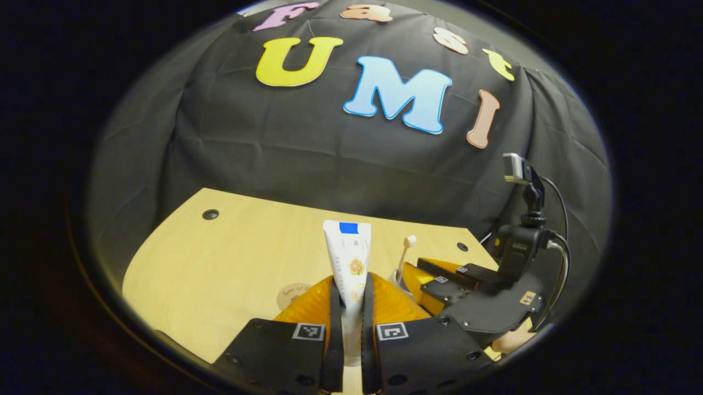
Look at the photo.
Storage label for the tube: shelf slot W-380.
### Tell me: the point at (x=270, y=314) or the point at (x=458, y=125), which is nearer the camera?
The point at (x=270, y=314)

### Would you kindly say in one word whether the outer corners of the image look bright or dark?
Dark

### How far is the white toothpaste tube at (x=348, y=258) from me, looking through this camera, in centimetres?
11.6 cm

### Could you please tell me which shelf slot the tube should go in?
The tube should go in shelf slot W-380.

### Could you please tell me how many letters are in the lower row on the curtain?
There are three letters in the lower row.

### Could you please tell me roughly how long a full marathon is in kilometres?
About 42 kilometres

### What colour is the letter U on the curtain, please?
The letter U is yellow.

